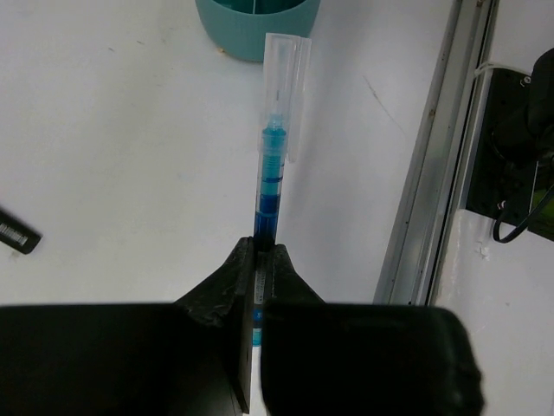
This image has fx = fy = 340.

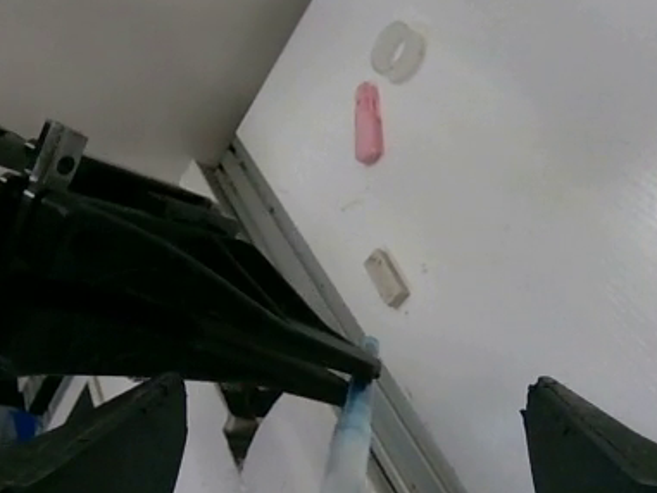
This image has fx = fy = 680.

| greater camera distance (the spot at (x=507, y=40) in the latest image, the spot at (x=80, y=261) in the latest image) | the spot at (x=507, y=40) in the latest image |
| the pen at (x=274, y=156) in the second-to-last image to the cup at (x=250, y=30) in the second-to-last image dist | 29cm |
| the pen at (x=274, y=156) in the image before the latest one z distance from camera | 13cm |
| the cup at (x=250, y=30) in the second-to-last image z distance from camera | 36cm |
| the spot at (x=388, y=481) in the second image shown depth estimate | 53cm |
